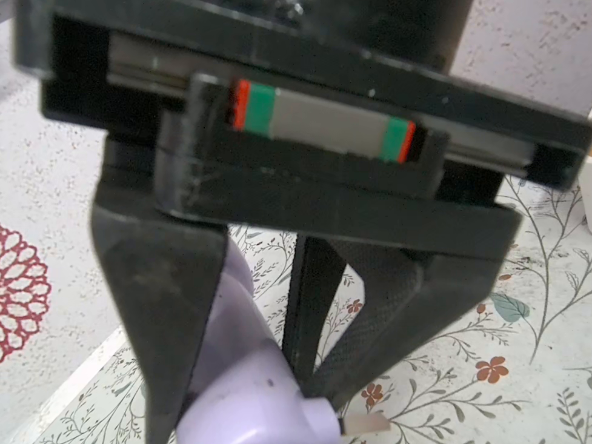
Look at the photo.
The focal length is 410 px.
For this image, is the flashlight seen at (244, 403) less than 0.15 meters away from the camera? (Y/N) Y.
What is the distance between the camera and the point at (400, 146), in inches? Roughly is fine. It's about 3 inches away.
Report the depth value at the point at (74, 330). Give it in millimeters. That's 516 millimeters.
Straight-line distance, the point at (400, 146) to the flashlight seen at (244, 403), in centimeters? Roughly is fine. Around 6 centimeters, point to point.
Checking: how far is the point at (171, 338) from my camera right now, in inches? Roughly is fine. It's about 3 inches away.
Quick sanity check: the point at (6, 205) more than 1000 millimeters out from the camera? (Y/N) N.
